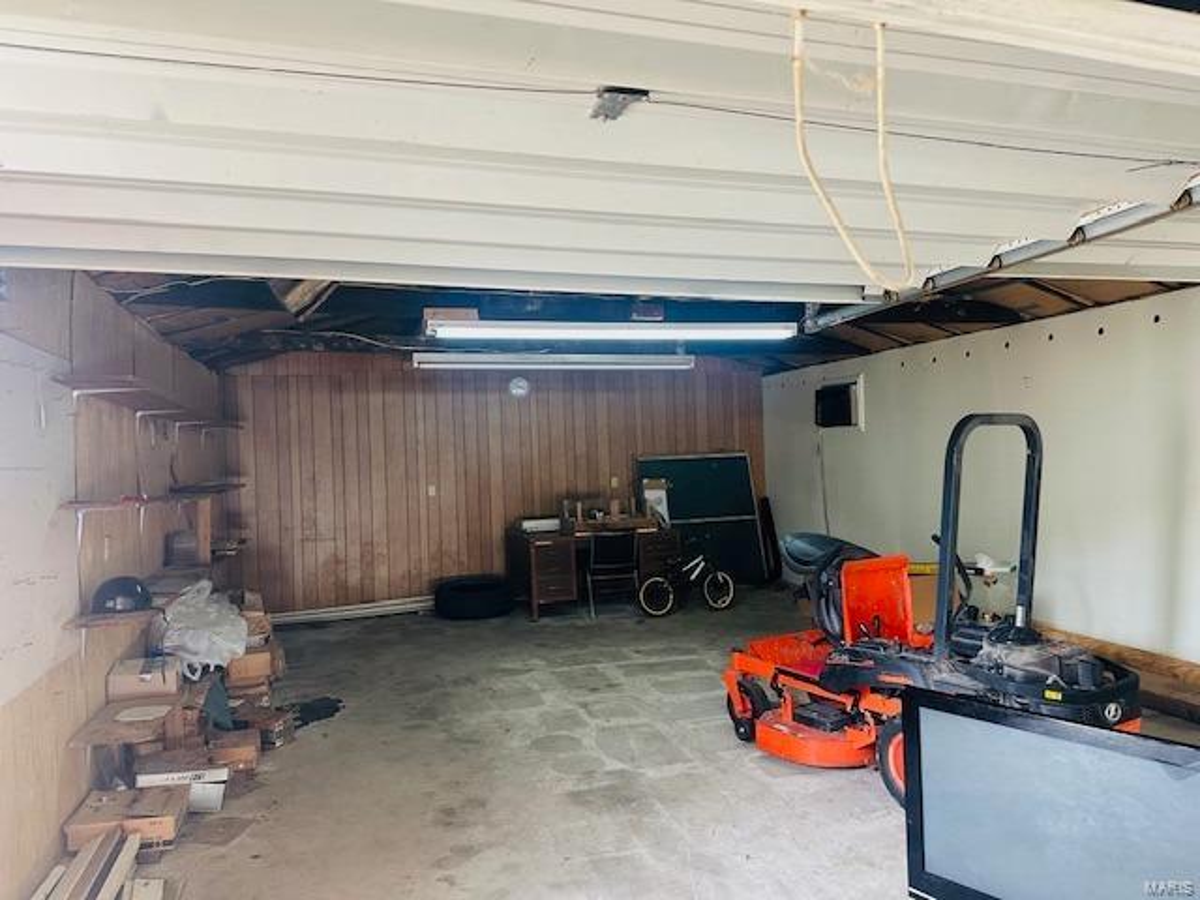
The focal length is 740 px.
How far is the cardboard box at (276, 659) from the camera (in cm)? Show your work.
Opposite edges: (274, 640), (279, 678)
Real size ≈ 25.5 cm
Apparent size = √((279 − 274)² + (678 − 640)²) = 38 px
Depth = focal length × real size / apparent size = 740 × 25.5 / 38 = 496.6 cm
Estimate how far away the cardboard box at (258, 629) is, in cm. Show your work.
Opposite edges: (256, 610), (256, 648)
Real size ≈ 23.2 cm
Apparent size = 648 − 610 = 38 px
Depth = focal length × real size / apparent size = 740 × 23.2 / 38 = 451.8 cm
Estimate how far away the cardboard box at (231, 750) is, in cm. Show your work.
Opposite edges: (207, 750), (261, 750)
Real size ≈ 25.0 cm
Apparent size = 261 − 207 = 54 px
Depth = focal length × real size / apparent size = 740 × 25.0 / 54 = 342.6 cm
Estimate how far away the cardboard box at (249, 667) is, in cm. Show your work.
Opposite edges: (226, 669), (272, 669)
Real size ≈ 27.4 cm
Apparent size = 272 − 226 = 46 px
Depth = focal length × real size / apparent size = 740 × 27.4 / 46 = 440.8 cm
